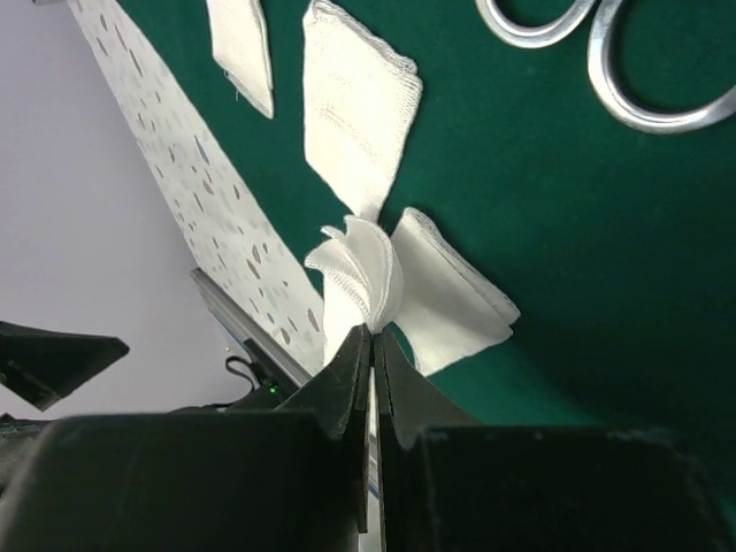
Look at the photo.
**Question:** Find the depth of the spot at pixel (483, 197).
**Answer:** 116 mm.

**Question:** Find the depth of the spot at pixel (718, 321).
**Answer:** 83 mm.

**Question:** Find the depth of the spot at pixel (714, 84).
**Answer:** 67 mm.

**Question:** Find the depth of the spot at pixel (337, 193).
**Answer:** 176 mm.

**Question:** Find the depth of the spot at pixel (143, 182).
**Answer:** 580 mm.

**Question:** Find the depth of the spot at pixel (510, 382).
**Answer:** 147 mm.

